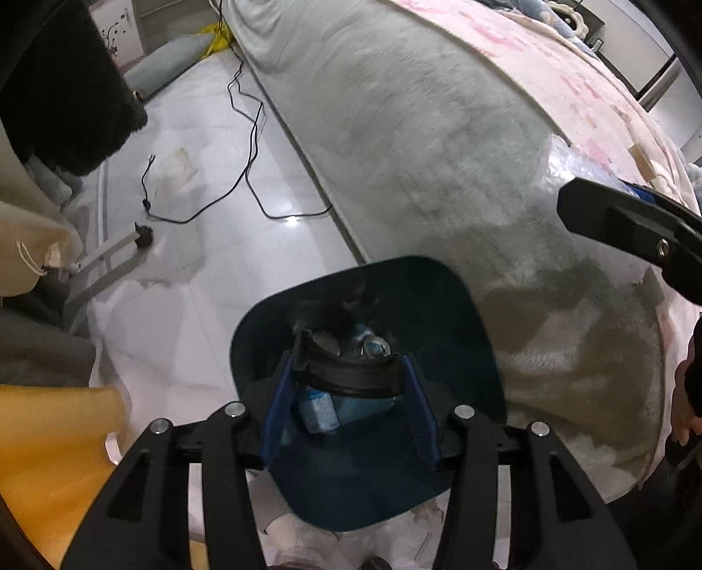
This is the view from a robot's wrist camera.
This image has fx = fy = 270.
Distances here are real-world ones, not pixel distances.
Q: What's the length of the vector from the spot at (168, 171) to the spot at (412, 489)?
A: approx. 31.0 in
Q: how far is it the spot at (346, 287) to the spot at (167, 275)
A: approx. 17.0 in
Q: Depth-wise, which is further back, the spot at (167, 275) or the spot at (346, 287)?
A: the spot at (167, 275)
Q: Does the spot at (193, 365) sit beyond the 7.4 in mark from the camera?
A: yes
Q: distance the spot at (379, 336) and the spot at (211, 185)
A: approx. 19.6 in
Q: Estimate how far from the lens the spot at (168, 171) is.
A: approx. 20.7 in
